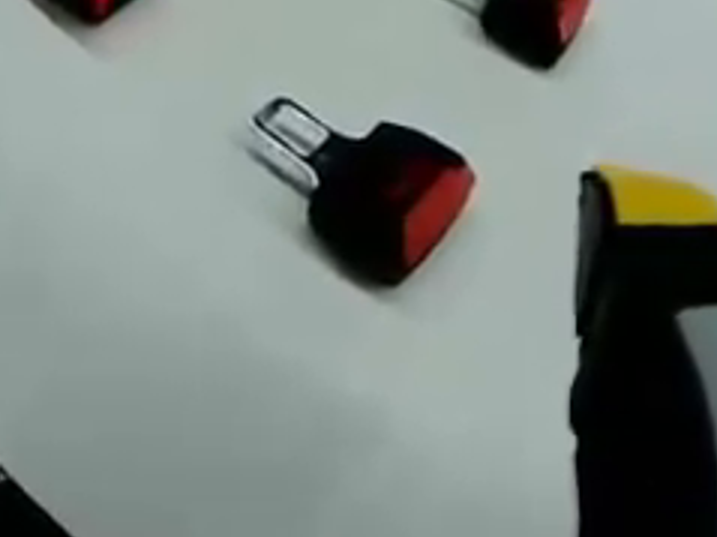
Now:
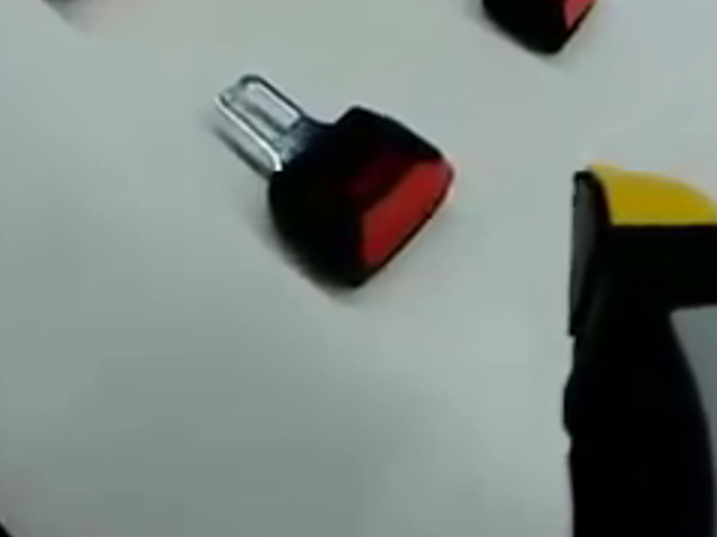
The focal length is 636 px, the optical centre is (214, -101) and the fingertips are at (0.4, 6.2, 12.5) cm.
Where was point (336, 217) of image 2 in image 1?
[377, 221]
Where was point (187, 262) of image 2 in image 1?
[223, 274]
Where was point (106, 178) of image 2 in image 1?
[146, 199]
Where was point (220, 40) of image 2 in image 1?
[238, 65]
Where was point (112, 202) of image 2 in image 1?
[155, 221]
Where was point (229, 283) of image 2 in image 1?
[268, 289]
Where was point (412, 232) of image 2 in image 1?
[440, 234]
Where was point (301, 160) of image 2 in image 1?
[337, 173]
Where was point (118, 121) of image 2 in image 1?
[152, 145]
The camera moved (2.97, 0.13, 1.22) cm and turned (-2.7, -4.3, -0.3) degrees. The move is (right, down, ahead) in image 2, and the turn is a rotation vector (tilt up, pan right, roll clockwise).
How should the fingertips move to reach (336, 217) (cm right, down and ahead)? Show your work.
Same point in image 1: (377, 221)
Lens distortion: too large to triangulate
Estimated depth: about 17.4 cm
Right of the camera: about 3.7 cm
Down from the camera: about 9.7 cm
Offset = (right, down, depth) - fingertips = (3.7, 9.7, 17.4) - (0.4, 6.2, 12.5) = (3.3, 3.5, 4.9) cm
Between the fingers? no
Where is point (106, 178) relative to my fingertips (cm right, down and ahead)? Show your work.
Same point in image 1: (146, 199)
Lens distortion: large, but it mostly cancels out here
With the camera's turn undone = (146, 199) rotated by (2.7, 4.3, 0.3) degrees = (193, 161)
Parallax in x = 193 - 106 = 87 px
Pixels from centre = 193 - 214 = -21 px
Depth = (focal length * move right - pixels from centre * move ahead) / parallax = (636 * 2.97 - (-21) * 1.22) / 87 = (1888.92 - (-25.62)) / 87 = 1914.54 / 87 = 22.0 cm
Right of the camera: about -4.1 cm
Down from the camera: about 10.5 cm
Offset = (right, down, depth) - fingertips = (-4.1, 10.5, 22.0) - (0.4, 6.2, 12.5) = (-4.5, 4.3, 9.5) cm
Between the fingers? no
